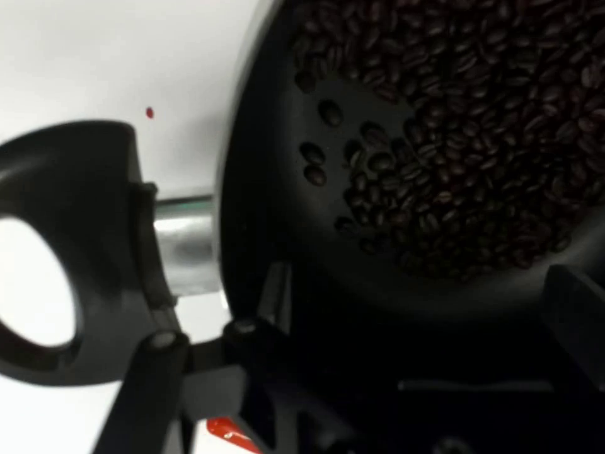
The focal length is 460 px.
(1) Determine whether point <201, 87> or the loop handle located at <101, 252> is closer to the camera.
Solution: The loop handle located at <101, 252>.
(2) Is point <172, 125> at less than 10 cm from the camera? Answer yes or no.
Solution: No.
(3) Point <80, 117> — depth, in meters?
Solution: ~0.207 m.
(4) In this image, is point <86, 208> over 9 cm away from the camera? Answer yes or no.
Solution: Yes.
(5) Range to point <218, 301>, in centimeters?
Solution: ~26.9 cm.
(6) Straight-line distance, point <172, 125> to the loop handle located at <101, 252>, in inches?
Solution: ~3.9 in.
